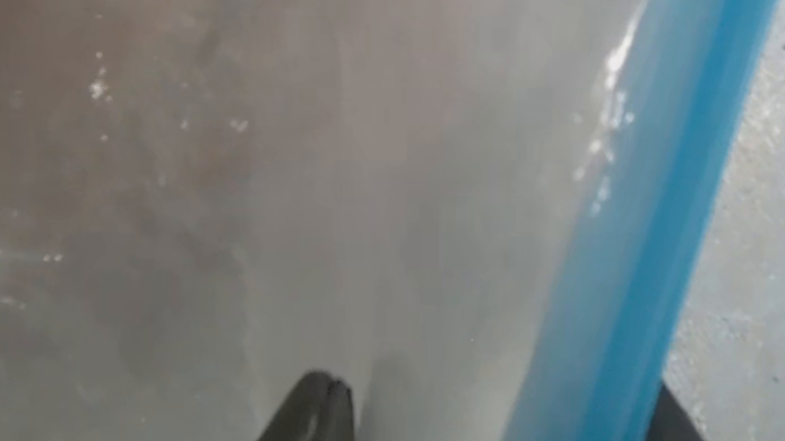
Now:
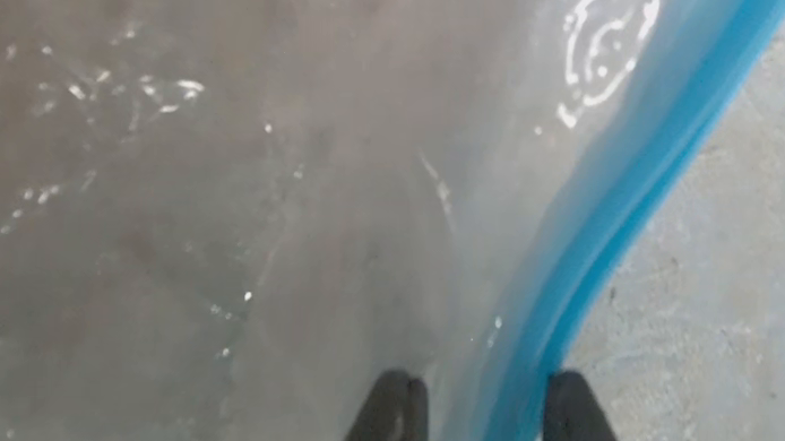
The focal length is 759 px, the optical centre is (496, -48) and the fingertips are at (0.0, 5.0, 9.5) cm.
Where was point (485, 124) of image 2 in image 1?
[500, 145]
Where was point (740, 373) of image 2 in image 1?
[743, 357]
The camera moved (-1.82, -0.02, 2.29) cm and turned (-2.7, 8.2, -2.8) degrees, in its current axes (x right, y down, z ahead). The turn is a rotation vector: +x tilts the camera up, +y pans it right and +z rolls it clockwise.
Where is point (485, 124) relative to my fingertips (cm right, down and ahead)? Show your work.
In image 1: (500, 145)
Lens distortion: small
With the camera's turn undone = (500, 145) rotated by (2.7, -8.2, 2.8) degrees = (383, 106)
Disparity in x = 383 - 485 = -102 px
Pixels from centre = 383 - 496 = -113 px
Depth = (focal length * move right - pixels from centre * move ahead) / disparity = (759 * (-1.82) - (-113) * 2.29) / (-102) = (-1381.38 - (-258.77)) / (-102) = -1122.61 / (-102) = 11.0 cm
Right of the camera ~ -0.2 cm
Down from the camera ~ 2.3 cm
From the fingertips = (right, down, depth) - fingertips = (-0.2, 2.3, 11.0) - (0.0, 5.0, 9.5) = (-0.2, -2.7, 1.5) cm
Between the fingers? no
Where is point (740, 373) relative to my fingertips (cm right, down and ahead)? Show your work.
In image 1: (743, 357)
Lens distortion: small
With the camera's turn undone = (743, 357) rotated by (2.7, -8.2, 2.8) degrees = (605, 308)
Disparity in x = 605 - 740 = -135 px
Pixels from centre = 605 - 496 = 109 px
Depth = (focal length * move right - pixels from centre * move ahead) / disparity = (759 * (-1.82) - 109 * 2.29) / (-135) = (-1381.38 - 249.61) / (-135) = -1630.99 / (-135) = 12.1 cm
Right of the camera ~ 3.9 cm
Down from the camera ~ 6.3 cm
From the fingertips = (right, down, depth) - fingertips = (3.9, 6.3, 12.1) - (0.0, 5.0, 9.5) = (3.9, 1.3, 2.6) cm
Between the fingers? no
